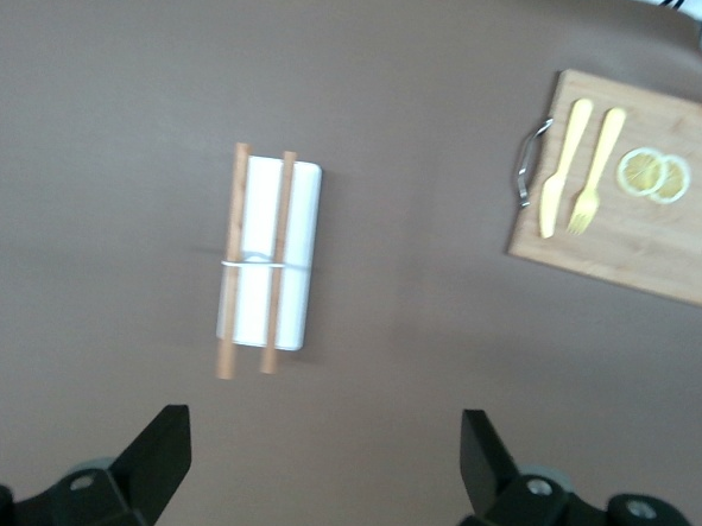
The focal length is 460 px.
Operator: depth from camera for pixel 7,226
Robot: 0.583 m or so.
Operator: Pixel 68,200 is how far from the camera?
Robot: I'd estimate 0.581 m.
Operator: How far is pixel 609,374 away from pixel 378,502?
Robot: My estimate is 0.358 m.
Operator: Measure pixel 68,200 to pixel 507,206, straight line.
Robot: Just about 0.559 m.
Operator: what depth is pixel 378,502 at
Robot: I'd say 0.626 m.
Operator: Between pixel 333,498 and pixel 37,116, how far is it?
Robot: My estimate is 0.623 m.
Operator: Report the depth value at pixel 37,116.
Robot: Its depth is about 0.570 m.
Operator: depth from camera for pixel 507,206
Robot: Maybe 0.587 m.
